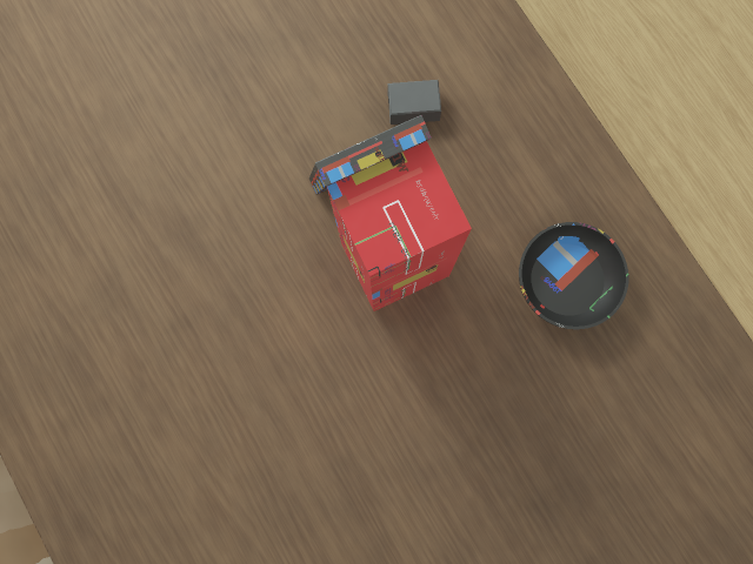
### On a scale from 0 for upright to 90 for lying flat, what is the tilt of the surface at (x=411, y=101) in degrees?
90

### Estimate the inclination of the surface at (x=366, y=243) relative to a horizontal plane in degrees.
0

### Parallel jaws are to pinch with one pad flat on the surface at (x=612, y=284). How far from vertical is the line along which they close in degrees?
52

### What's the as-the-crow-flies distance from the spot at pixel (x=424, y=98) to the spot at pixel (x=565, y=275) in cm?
20.3

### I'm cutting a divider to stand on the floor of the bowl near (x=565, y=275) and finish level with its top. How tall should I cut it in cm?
2.1

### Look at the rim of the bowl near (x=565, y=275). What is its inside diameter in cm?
8.9

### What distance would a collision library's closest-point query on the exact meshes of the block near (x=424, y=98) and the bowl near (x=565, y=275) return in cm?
14.0

